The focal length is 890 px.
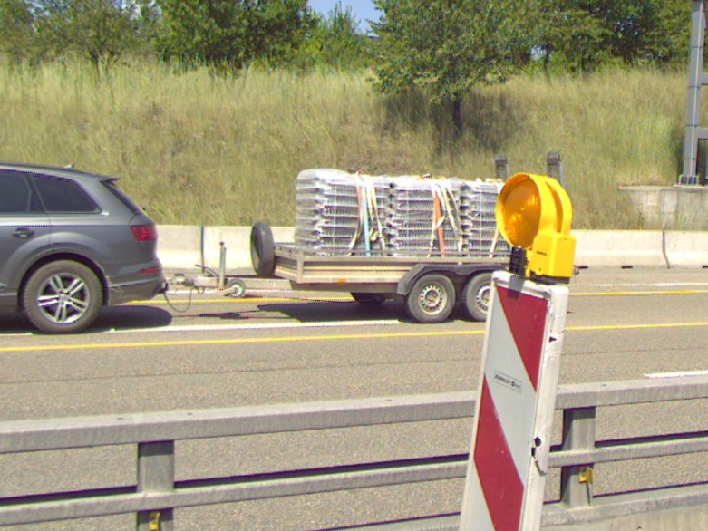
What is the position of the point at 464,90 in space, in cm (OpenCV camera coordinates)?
(342, -519, 2709)

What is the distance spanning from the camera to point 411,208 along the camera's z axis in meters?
11.2

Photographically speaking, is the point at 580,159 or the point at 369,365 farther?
the point at 580,159

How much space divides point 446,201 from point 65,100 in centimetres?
1338

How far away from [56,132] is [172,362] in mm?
14330

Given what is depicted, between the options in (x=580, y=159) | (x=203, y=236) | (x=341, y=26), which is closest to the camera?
(x=203, y=236)

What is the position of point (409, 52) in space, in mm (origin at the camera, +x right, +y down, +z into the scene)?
(1488, -5482, 23565)

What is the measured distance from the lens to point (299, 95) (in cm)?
2456

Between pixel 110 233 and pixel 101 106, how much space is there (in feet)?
43.6

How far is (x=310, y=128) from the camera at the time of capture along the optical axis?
917 inches

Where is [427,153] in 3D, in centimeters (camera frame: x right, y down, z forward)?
(199, -290, 2377)

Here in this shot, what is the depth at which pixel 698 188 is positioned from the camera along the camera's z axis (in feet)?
78.7

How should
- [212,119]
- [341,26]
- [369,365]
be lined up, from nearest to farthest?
[369,365]
[212,119]
[341,26]

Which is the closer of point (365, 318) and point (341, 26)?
point (365, 318)

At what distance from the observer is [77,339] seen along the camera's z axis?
867 centimetres

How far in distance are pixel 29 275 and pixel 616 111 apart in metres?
22.5

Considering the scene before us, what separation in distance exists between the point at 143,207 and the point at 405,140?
14867 millimetres

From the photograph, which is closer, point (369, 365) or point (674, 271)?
point (369, 365)

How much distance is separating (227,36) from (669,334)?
1931 centimetres

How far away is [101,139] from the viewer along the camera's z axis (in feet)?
68.1

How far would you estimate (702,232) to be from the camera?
20.7 m

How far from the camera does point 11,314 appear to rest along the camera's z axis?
10.00 meters

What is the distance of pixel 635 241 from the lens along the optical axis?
20.1 meters
